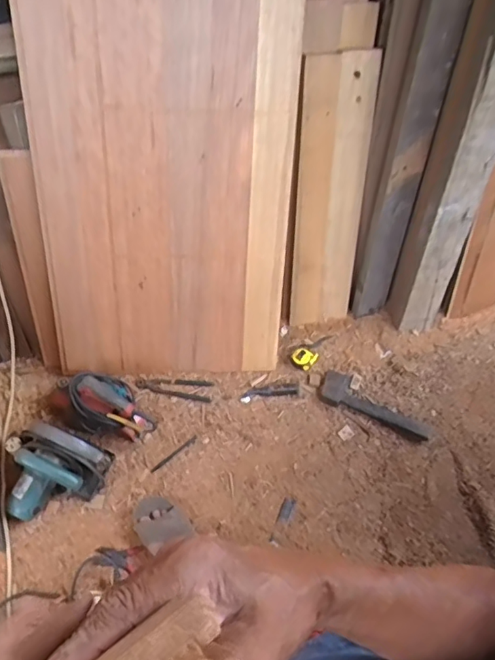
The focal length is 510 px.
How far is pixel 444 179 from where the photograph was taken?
1.217 metres

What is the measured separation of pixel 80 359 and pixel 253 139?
2.470 feet

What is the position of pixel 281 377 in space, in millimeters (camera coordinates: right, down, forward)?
(101, 139, 1501)

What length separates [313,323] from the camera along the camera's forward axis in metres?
1.621

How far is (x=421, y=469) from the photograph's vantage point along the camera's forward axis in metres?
1.374

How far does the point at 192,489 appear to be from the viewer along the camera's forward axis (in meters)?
1.297

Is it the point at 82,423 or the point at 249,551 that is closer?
the point at 249,551

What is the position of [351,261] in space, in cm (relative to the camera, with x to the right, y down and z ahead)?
(30.8, -20.3, 151.5)

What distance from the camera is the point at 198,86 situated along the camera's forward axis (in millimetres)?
1104

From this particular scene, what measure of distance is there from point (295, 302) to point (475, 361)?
0.605 metres

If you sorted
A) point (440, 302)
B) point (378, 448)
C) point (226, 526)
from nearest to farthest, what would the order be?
point (226, 526) < point (378, 448) < point (440, 302)

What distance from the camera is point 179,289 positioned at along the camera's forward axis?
1.354 m

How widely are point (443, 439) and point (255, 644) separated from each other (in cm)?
128.1

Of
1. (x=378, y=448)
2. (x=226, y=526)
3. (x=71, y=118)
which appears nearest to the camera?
(x=71, y=118)

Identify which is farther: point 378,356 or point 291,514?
point 378,356

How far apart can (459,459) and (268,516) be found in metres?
0.557

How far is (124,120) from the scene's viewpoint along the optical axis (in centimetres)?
113.1

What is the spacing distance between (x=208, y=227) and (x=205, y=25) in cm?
43.4

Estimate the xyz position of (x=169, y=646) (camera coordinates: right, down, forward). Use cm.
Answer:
(-2.6, 10.5, 16.9)

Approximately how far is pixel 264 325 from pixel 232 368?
0.164 m

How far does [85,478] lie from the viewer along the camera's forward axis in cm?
120.6

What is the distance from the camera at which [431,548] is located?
1262mm

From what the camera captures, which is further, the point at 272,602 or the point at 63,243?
the point at 63,243
